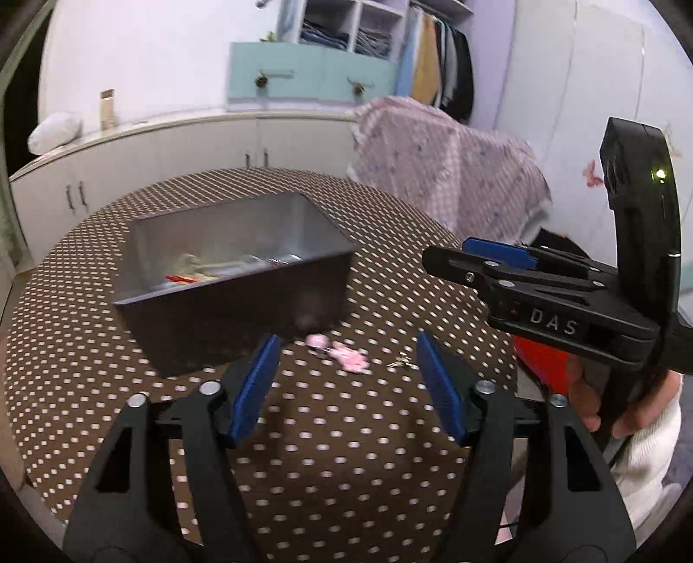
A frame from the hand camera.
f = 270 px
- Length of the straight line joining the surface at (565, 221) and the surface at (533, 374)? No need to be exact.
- It comes to 740mm.
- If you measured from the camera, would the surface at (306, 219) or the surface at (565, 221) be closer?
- The nearer one is the surface at (306, 219).
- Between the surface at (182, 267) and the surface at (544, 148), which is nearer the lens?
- The surface at (182, 267) is in front.
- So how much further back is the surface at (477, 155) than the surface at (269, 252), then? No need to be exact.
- 524mm.
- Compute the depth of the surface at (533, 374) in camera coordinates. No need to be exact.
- Roughly 922mm from the viewpoint.
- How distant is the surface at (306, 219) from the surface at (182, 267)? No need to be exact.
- My estimate is 113mm.
